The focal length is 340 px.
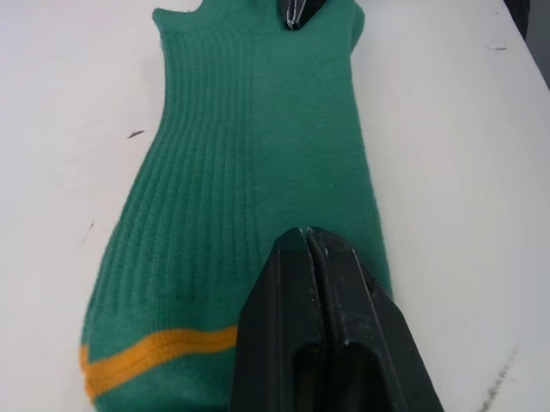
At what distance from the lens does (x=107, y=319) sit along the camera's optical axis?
0.270ft

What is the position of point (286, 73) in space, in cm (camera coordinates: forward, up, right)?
(13.7, 5.3, 0.4)

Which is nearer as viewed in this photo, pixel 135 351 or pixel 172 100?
pixel 135 351

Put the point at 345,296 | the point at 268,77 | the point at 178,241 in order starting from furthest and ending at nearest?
the point at 268,77, the point at 178,241, the point at 345,296

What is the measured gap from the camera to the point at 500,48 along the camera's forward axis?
18.1cm

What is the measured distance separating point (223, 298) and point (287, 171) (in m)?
0.05

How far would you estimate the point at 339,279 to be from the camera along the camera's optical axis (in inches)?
2.65

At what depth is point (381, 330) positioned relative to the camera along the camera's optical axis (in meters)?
0.06

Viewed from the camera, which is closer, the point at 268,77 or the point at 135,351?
the point at 135,351

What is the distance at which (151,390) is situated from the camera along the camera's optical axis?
7.3 cm

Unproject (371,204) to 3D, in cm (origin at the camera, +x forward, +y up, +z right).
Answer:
(10.3, 0.0, 2.9)

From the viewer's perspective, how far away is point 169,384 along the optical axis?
0.07 m

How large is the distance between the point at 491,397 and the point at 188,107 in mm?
142

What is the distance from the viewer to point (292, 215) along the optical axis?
0.10 meters

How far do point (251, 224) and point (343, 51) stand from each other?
0.08 metres

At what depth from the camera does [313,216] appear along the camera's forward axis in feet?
0.34

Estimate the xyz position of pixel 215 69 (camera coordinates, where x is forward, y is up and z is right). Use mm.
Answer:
(146, 59, -26)

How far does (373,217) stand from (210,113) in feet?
0.24

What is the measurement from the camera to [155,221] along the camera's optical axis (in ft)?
0.33

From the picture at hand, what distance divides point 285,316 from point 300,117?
82mm

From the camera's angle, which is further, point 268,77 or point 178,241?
point 268,77

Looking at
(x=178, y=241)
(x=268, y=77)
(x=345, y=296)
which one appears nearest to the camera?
(x=345, y=296)

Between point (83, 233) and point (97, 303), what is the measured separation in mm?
58
